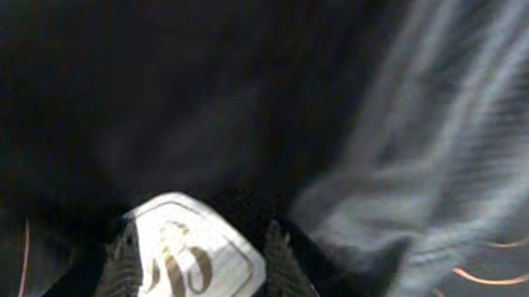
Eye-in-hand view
How far do the arm's fingertips sit from the white label at pixel (189, 267)?

Around 0.3 in to the white label at pixel (189, 267).

